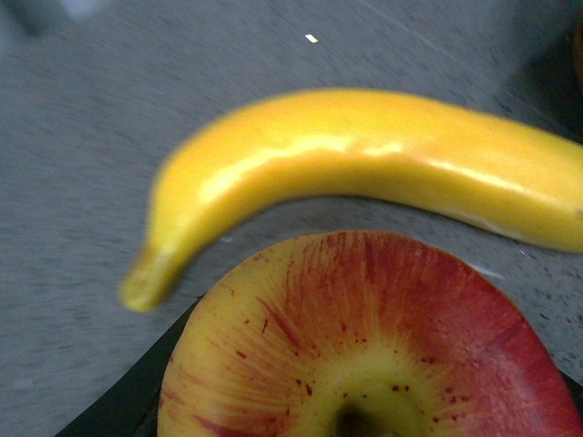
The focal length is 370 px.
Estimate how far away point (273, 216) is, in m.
0.158
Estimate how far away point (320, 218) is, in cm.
15.6
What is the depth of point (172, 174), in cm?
13.6
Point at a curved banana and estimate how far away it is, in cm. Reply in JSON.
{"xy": [495, 173], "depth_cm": 12.0}
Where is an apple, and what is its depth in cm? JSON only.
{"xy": [337, 332], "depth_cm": 5.7}
